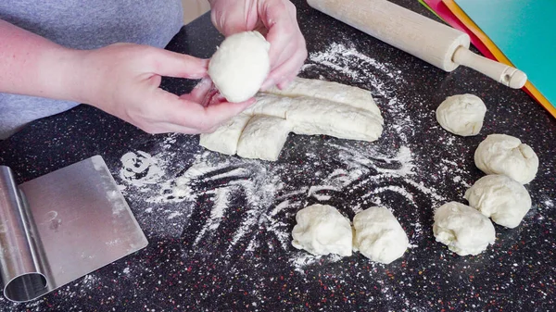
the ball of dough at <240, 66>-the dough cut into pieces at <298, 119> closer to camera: ball of dough
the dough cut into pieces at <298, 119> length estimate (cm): 20
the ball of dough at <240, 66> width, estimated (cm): 7
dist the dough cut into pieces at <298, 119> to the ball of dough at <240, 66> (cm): 14
